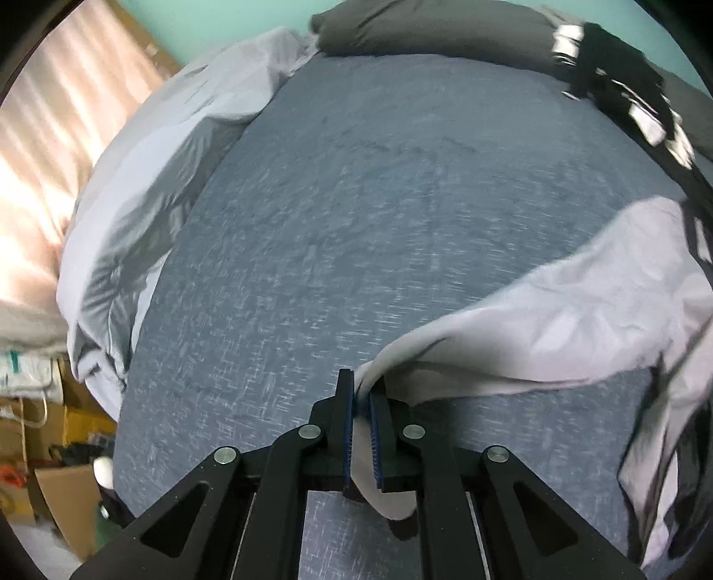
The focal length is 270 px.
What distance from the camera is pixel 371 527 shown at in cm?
19.7

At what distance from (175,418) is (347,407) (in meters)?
0.304

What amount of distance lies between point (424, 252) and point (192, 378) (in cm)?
31.2

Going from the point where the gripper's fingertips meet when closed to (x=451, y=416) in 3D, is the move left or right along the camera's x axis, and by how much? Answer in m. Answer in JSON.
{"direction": "right", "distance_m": 0.085}

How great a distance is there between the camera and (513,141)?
0.329 m

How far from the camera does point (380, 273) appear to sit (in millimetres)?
293

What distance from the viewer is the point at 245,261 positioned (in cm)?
33.6

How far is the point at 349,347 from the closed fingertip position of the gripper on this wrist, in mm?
139

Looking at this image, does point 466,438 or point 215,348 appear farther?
point 215,348

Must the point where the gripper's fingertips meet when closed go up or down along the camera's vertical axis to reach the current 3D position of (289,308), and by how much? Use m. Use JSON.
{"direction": "up", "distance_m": 0.034}

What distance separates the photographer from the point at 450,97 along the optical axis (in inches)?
15.58

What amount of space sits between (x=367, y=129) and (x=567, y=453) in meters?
0.529

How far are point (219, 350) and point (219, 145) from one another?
0.425 metres

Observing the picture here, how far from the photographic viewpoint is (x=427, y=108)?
15.47 inches

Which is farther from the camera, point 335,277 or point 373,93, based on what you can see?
point 373,93

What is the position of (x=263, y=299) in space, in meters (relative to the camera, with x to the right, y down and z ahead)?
(-0.110, -0.009, 0.309)

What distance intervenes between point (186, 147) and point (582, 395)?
68.7 centimetres

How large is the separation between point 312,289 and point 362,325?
7.1 centimetres

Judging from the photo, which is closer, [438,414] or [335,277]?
[438,414]

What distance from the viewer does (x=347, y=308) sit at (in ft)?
0.933

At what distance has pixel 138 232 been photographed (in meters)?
0.336

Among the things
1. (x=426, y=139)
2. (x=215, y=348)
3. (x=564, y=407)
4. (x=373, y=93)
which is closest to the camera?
(x=564, y=407)

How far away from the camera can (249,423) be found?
255mm

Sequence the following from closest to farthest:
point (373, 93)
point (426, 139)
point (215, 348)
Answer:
point (215, 348) → point (426, 139) → point (373, 93)

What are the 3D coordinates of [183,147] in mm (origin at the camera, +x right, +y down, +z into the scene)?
(-318, -291, 366)

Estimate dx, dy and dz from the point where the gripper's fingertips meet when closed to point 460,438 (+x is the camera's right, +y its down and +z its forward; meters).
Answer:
(0.094, 0.083, 0.086)

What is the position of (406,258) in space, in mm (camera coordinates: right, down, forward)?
(53, -54, 293)
